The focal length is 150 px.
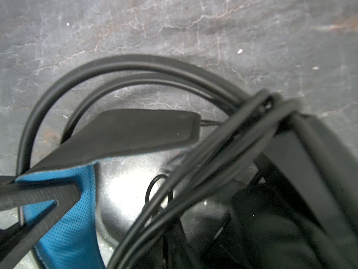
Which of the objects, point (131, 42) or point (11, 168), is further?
point (11, 168)

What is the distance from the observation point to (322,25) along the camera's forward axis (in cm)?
10.0

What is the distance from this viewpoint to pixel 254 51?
0.105 metres

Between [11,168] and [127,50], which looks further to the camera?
[11,168]

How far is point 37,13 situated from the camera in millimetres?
116

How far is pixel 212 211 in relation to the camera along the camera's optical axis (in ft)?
0.405

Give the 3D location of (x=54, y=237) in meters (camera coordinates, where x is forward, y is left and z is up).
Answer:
(0.111, 0.100, -0.077)

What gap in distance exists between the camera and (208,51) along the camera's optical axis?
0.108m

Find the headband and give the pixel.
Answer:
(139, 132)

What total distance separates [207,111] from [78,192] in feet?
0.397

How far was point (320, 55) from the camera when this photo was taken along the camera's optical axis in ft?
0.336

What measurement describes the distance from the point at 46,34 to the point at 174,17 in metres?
0.112

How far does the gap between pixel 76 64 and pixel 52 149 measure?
7.9 cm

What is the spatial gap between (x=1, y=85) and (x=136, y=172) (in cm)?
15.6

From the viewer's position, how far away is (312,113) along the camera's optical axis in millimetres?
107

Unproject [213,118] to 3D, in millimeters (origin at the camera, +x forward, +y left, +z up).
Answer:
(114, -24, 11)

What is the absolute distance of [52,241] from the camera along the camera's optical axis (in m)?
0.110
